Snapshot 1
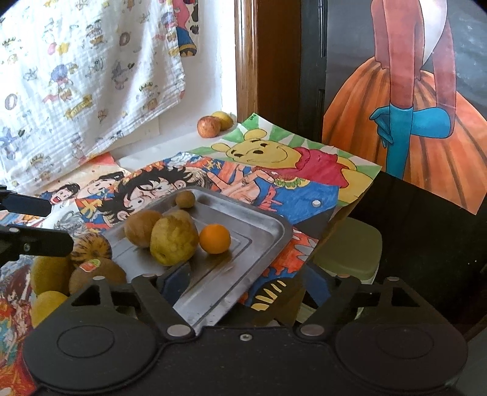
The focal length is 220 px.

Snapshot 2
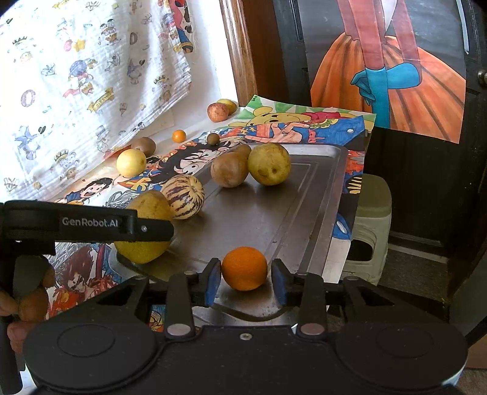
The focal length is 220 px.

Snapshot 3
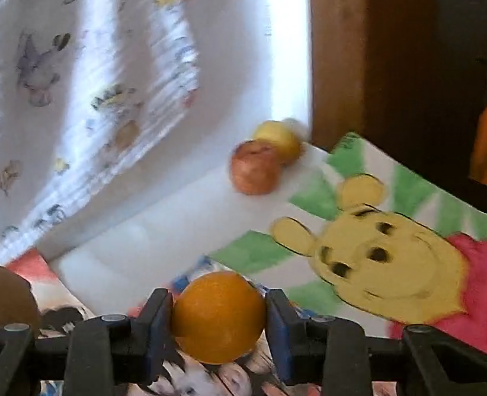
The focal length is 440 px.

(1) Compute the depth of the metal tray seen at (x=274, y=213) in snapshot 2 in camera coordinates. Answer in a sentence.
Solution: That's 0.235 m.
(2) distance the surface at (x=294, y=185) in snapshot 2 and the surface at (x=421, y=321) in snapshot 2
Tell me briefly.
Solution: 0.230 m
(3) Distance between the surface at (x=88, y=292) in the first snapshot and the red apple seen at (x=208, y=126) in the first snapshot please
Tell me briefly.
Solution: roughly 0.556 m
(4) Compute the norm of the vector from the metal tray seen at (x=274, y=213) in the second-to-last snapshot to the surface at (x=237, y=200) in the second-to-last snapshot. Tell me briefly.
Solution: About 0.052 m apart.
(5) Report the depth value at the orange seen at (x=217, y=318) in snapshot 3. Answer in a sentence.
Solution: It's about 0.127 m away.
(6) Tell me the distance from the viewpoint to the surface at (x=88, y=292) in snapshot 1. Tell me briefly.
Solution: Estimated at 0.065 m.
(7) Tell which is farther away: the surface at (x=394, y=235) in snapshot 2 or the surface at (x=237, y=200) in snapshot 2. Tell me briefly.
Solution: The surface at (x=394, y=235) in snapshot 2.
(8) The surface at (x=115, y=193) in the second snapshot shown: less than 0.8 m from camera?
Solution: yes
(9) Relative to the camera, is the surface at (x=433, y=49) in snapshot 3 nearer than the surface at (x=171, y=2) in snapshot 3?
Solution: no
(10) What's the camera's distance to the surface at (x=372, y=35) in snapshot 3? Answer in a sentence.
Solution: That's 0.481 m.
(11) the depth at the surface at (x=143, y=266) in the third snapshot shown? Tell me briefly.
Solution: Depth: 0.449 m.
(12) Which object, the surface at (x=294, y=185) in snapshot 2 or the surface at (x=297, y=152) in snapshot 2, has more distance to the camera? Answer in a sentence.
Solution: The farther one is the surface at (x=297, y=152) in snapshot 2.
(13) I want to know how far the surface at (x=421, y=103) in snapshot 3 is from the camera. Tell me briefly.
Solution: About 0.651 m from the camera.
